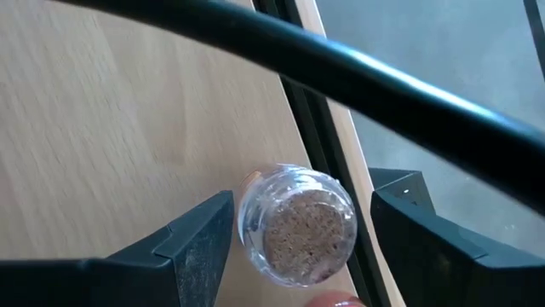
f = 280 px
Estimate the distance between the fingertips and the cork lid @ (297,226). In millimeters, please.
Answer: 16 mm
